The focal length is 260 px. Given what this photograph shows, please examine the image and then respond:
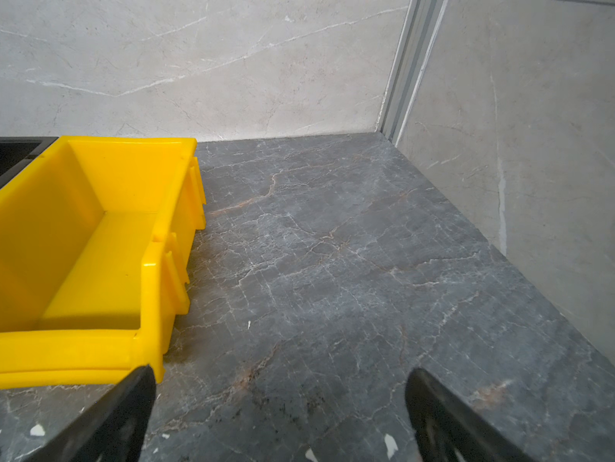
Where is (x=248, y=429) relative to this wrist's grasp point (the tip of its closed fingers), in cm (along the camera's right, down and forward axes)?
(-2.5, 6.2, 6.0)

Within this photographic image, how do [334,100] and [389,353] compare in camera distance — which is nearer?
[389,353]

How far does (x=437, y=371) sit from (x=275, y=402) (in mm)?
116

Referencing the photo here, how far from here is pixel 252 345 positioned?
18.8 centimetres

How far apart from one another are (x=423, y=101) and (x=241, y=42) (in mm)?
295

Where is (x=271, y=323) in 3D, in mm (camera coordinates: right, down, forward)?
(-29, 68, 201)

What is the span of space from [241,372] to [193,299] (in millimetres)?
69

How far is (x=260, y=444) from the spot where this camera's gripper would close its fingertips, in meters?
0.089

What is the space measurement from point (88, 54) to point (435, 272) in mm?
490

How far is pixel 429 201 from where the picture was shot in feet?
1.104

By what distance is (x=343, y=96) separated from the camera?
0.453m

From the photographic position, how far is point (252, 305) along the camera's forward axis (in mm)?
209

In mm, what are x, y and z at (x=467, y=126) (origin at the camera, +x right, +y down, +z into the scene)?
(215, -132, 373)

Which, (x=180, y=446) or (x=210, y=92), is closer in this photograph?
(x=180, y=446)

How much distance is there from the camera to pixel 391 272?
0.825 ft

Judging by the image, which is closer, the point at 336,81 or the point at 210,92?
the point at 210,92

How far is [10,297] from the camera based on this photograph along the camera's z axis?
0.148 meters

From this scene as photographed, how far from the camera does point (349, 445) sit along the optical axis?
0.156 meters

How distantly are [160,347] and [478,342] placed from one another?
0.227 metres

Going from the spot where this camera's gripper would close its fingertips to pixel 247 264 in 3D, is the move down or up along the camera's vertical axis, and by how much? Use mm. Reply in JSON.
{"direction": "up", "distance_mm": 21}

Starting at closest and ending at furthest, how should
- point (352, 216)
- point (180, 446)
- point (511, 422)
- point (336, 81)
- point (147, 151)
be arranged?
1. point (180, 446)
2. point (511, 422)
3. point (147, 151)
4. point (352, 216)
5. point (336, 81)

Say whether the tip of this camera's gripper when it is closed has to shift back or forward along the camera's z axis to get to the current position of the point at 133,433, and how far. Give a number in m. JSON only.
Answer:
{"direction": "back", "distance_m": 0.018}

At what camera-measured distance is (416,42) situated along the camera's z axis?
41.0cm

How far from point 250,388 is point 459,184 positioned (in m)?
0.378

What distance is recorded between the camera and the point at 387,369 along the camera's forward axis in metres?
0.189

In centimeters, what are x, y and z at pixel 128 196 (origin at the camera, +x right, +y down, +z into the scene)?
(-18.0, -3.3, 24.3)

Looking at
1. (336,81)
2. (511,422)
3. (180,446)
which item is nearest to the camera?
(180,446)
